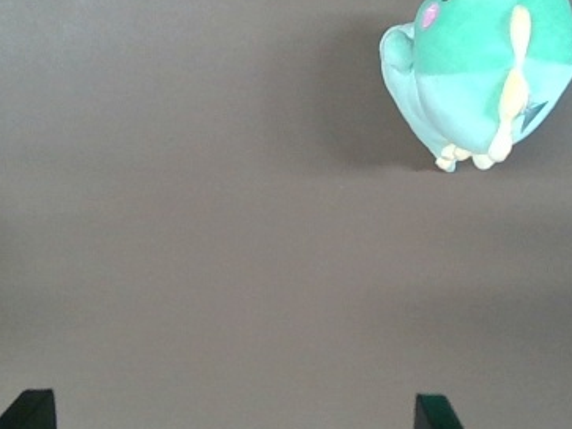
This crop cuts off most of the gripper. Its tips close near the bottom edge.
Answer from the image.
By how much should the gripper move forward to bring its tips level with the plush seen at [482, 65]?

Approximately 0.220 m

